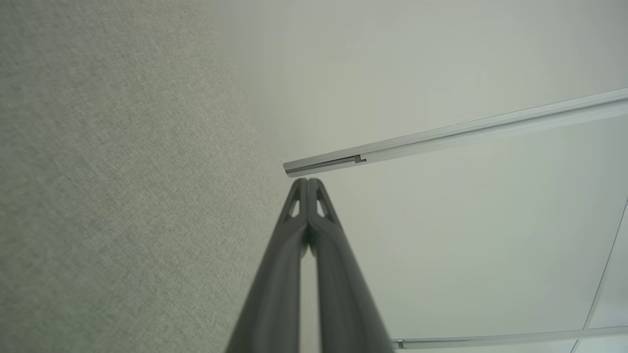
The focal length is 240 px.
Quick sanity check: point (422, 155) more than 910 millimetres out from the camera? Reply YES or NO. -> NO
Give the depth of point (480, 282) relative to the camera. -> 907 millimetres
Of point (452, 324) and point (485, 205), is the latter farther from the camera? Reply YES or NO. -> NO
